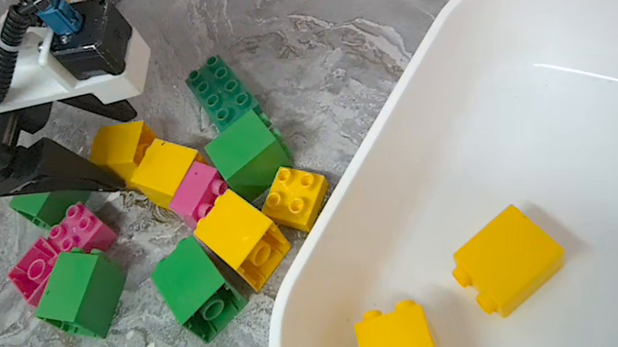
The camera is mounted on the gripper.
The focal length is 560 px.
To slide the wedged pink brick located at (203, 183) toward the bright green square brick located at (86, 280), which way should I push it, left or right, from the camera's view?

left

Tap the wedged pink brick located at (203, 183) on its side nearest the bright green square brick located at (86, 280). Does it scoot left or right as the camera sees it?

right

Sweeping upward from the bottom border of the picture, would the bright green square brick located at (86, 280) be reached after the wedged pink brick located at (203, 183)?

no

